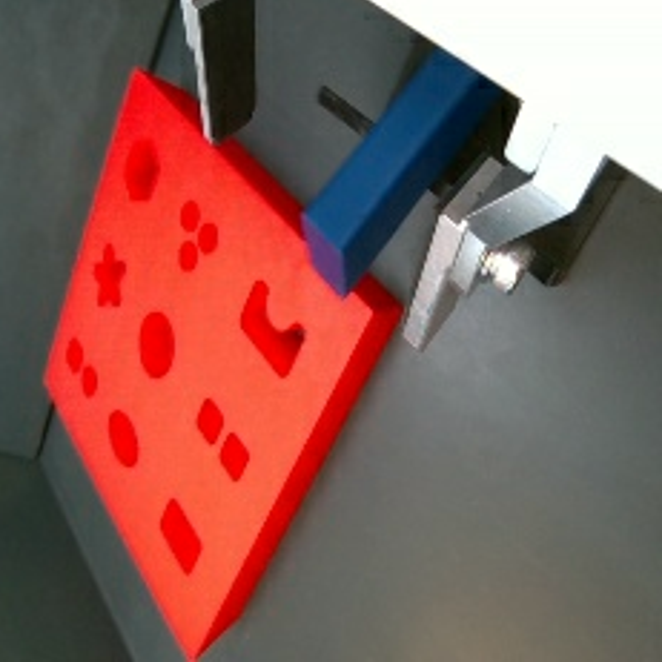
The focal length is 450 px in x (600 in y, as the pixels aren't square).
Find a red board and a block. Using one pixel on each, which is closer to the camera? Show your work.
Red board: at (202, 373), depth ≈ 29.6 cm
Block: at (351, 222), depth ≈ 16.5 cm
Depths: 16.5 < 29.6
Answer: block
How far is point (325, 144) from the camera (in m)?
0.30
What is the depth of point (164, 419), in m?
0.32
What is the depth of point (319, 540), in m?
0.31
